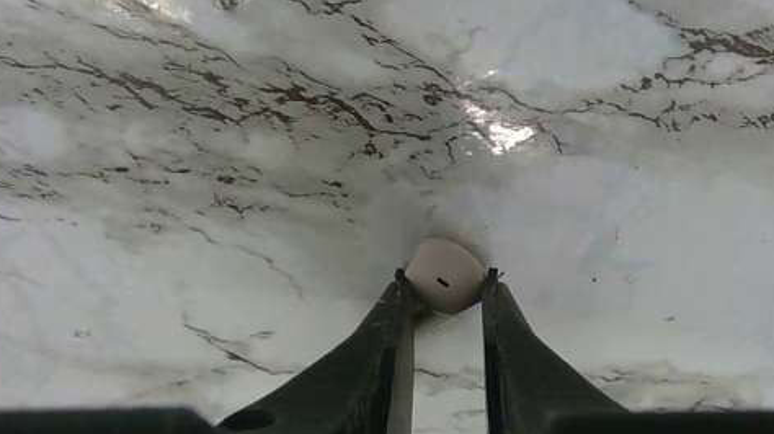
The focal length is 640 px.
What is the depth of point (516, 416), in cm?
7.3
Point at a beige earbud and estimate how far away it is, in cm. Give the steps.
Pixel: (444, 274)
Edge pixels: (429, 307), (462, 246)
Apparent size = √((462 − 429)² + (307 − 246)²) = 69 px
Physical size ≈ 1.7 cm
Depth = focal length × physical size ÷ apparent size = 640 × 1.7 ÷ 69 = 15.8 cm
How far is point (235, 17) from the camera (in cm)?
11.3
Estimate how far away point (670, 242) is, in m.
0.159
